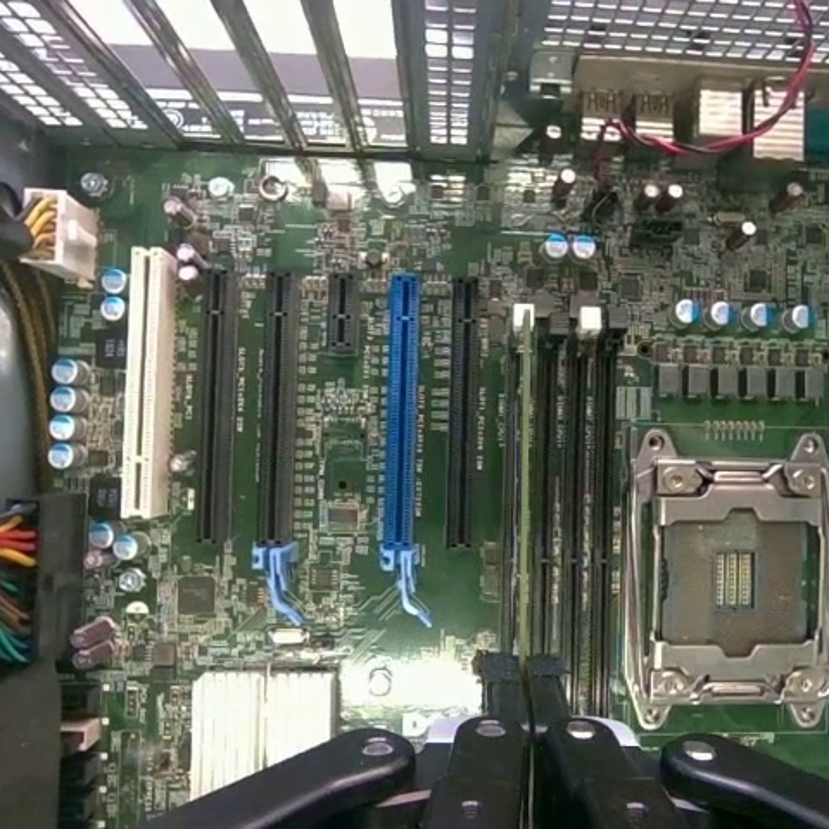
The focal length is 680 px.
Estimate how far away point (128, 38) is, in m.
0.168
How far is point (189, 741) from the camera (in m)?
0.224
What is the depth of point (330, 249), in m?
0.232
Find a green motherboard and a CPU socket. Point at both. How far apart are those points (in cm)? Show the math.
Green motherboard: pixel (743, 389), depth: about 23.5 cm
CPU socket: pixel (736, 605), depth: about 23.4 cm
Difference in the image plane: about 7.5 cm
Depth difference = 23.5 - 23.4 = 0.1 cm
Straight-line distance = sqrt(difference in the image plane^2 + depth difference^2) = sqrt(7.5^2 + 0.1^2) = 7.5 cm
